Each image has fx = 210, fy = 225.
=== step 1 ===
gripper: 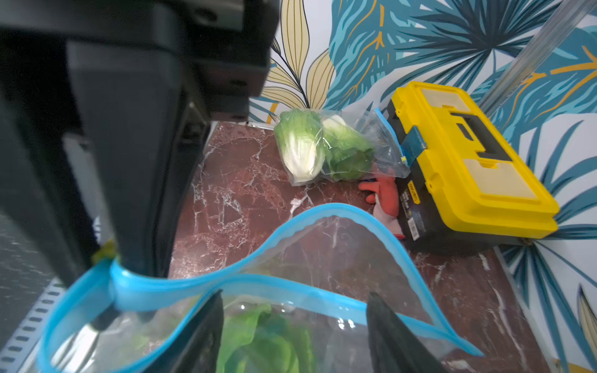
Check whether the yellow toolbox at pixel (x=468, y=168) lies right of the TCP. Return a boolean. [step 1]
true
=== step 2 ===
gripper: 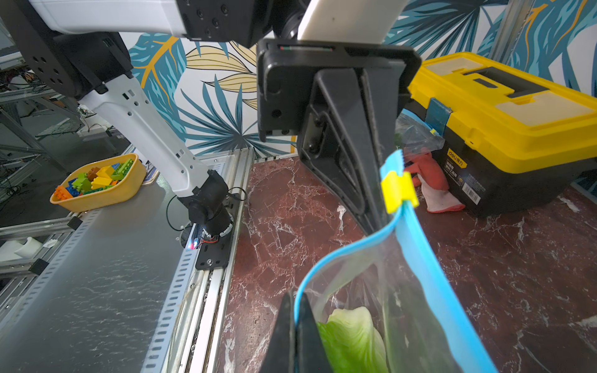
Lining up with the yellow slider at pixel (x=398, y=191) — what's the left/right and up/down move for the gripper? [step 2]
right: 0.040 metres, then up: 0.049 metres
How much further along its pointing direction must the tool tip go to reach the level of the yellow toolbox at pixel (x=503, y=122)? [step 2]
0.267 metres
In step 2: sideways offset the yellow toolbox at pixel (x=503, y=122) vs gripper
right: 0.321 metres
